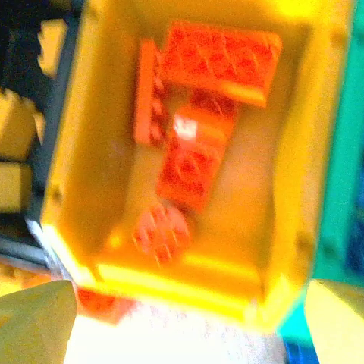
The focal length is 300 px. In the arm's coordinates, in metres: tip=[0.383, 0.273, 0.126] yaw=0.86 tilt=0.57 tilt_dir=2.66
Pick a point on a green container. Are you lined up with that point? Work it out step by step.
Green container: pixel (336, 151)
Spot straight below the gripper: (213, 251)
Error right in the picture ~ 0.056 m
Error up in the picture ~ 0.050 m
Picture right, in the arm's axes = (cos(yaw), sin(yaw)) = (cos(0.86), sin(0.86)) = (0.652, 0.758)
Picture up, in the arm's axes = (-sin(yaw), cos(yaw)) = (-0.758, 0.652)
Move = error right * picture right + error up * picture up = 0.056 * (0.652, 0.758) + 0.050 * (-0.758, 0.652) = (-0.001, 0.075) m
Target = tip + move = (0.383, 0.273) + (-0.001, 0.075) = (0.382, 0.348) m
Distance to move = sqrt((-0.001)**2 + 0.075**2) = 0.075 m
Lined up (within 0.02 m)? 0.075 >= 0.02, so no
